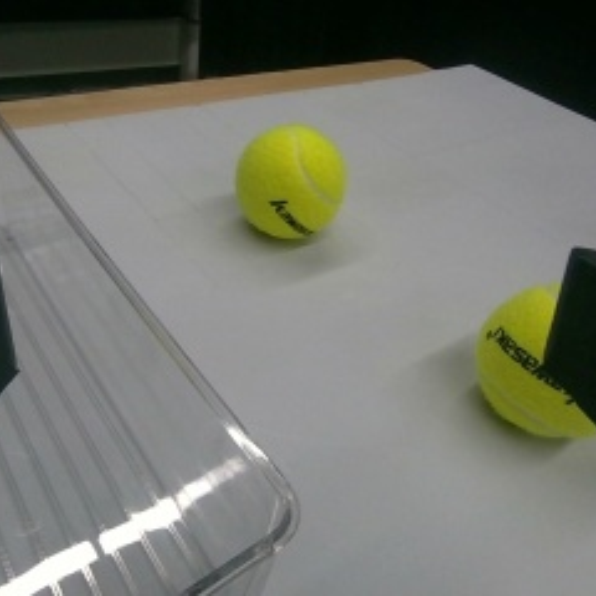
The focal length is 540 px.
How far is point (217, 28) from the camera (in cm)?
168.0
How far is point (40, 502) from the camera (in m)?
0.188
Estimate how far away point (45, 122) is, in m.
0.434
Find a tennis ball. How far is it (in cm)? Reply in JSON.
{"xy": [291, 162], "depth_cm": 29.2}
